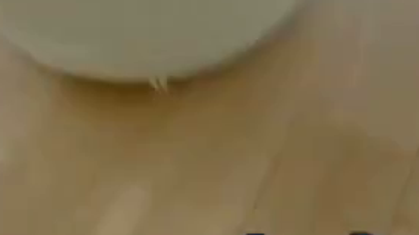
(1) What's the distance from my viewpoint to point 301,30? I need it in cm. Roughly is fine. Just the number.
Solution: 21
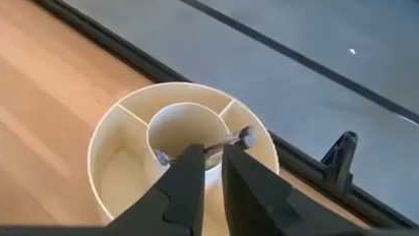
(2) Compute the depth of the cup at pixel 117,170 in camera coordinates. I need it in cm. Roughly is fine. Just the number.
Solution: 32
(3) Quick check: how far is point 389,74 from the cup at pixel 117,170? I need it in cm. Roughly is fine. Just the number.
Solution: 193
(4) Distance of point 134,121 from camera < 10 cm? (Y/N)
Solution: N
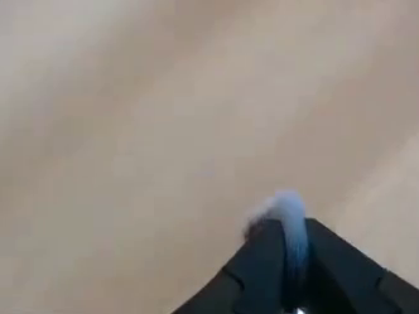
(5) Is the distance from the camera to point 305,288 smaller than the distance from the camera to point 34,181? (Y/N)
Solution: Y
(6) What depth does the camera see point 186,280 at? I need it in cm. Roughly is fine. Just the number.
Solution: 17
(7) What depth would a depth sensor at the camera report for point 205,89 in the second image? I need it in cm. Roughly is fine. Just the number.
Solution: 30
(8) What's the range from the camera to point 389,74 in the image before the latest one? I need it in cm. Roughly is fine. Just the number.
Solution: 189
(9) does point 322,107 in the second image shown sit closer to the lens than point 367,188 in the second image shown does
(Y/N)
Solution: N
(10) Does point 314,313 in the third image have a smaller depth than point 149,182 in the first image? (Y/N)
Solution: Y
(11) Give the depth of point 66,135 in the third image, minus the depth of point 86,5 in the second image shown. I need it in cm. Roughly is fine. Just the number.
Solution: -167
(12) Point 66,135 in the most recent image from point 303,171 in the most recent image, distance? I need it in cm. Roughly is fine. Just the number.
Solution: 11
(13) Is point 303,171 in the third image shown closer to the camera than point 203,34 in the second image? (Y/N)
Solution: Y
